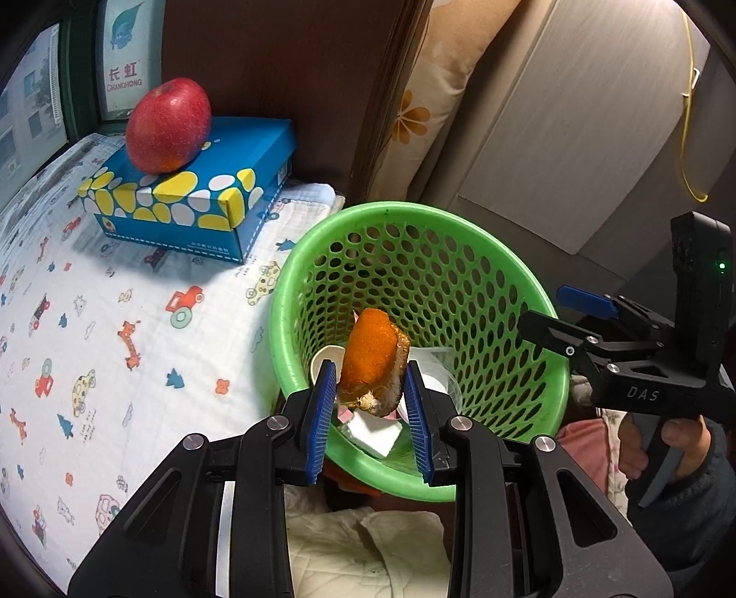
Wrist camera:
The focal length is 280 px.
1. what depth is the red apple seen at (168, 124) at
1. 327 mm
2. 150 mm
2
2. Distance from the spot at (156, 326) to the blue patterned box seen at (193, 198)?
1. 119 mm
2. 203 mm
1
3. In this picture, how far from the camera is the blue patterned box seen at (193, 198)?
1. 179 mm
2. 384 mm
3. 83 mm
1
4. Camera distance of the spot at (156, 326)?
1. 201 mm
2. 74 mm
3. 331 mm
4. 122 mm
1
